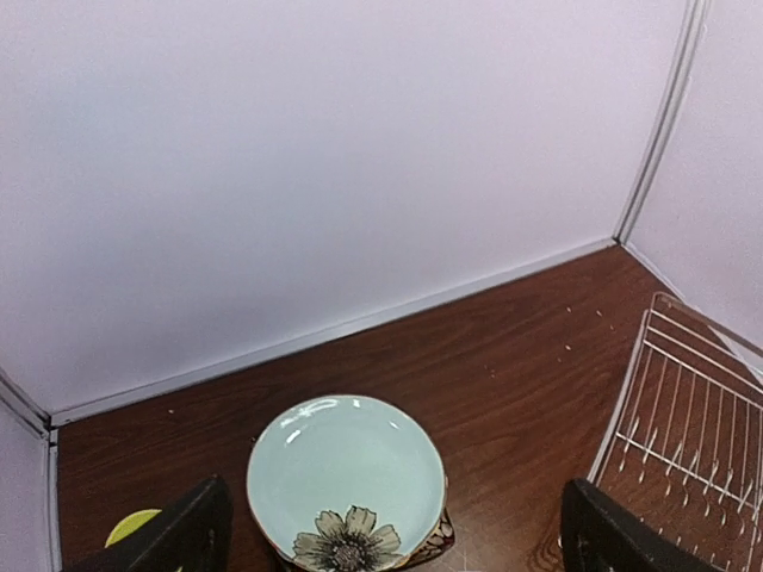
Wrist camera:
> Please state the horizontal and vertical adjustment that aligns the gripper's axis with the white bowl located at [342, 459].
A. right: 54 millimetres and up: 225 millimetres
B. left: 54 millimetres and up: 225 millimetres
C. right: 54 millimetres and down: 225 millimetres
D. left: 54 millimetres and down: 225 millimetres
D
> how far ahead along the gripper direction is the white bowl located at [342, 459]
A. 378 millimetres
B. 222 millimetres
B
